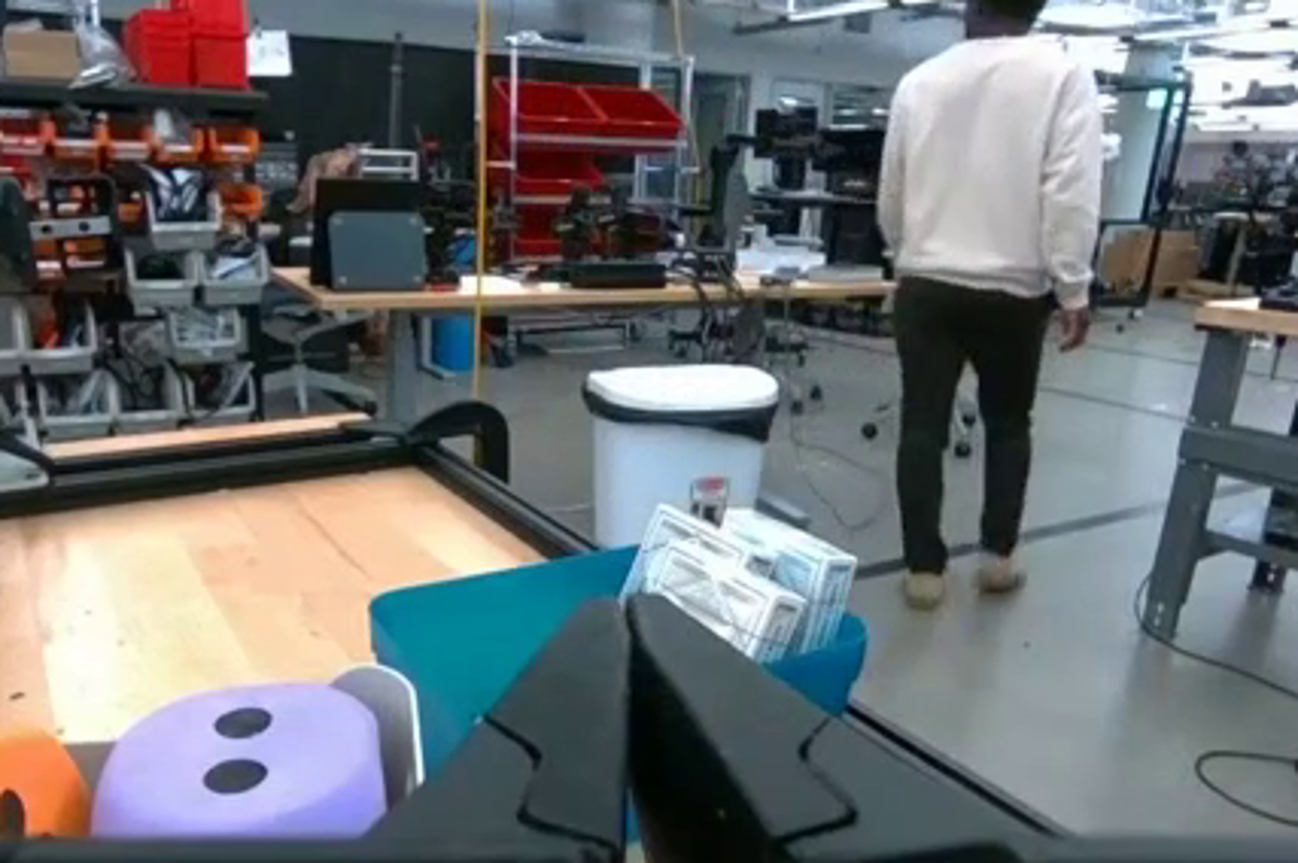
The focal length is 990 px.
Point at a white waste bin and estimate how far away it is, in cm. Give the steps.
Pixel: (682, 417)
Edges: (593, 459), (763, 445)
Span in the image = sqrt((763 - 593)**2 + (459 - 445)**2) = 171 px
Actual span ~ 38.9 cm
Distance = focal length * actual span / span in the image = 990 * 38.9 / 171 = 225.2 cm
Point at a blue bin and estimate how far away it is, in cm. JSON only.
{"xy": [466, 627], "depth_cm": 44.7}
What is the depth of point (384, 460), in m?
0.818
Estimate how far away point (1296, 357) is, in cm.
256.2
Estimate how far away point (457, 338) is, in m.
4.590
